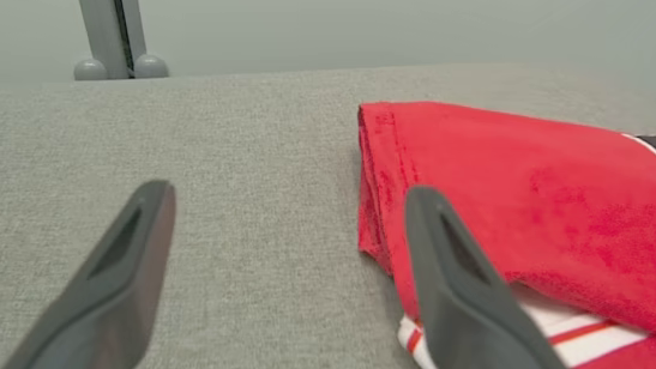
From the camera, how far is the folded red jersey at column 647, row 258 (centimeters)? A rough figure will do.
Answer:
23
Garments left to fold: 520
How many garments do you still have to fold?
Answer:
I still have 520 garments to fold.
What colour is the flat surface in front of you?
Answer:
The surface is grey.
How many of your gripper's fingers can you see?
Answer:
I can see two gripper fingers.
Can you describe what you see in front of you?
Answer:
A folded red piece of fabric with some white stripes lies on the right side of a grey textured surface. My two gripper fingers reach in from the lower part of the view, and a pale wall or panel with a grey upright fixture is behind the surface.
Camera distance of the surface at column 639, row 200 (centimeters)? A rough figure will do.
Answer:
25
